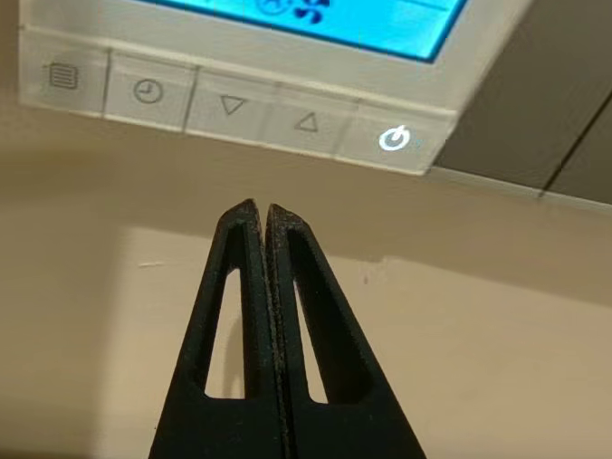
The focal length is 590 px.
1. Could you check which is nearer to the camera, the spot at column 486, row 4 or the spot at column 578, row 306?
spot at column 486, row 4
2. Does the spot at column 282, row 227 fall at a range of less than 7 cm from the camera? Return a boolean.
False
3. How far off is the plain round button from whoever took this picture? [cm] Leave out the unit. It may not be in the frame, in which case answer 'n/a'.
n/a
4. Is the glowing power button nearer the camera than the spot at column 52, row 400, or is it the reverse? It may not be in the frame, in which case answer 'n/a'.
glowing power button
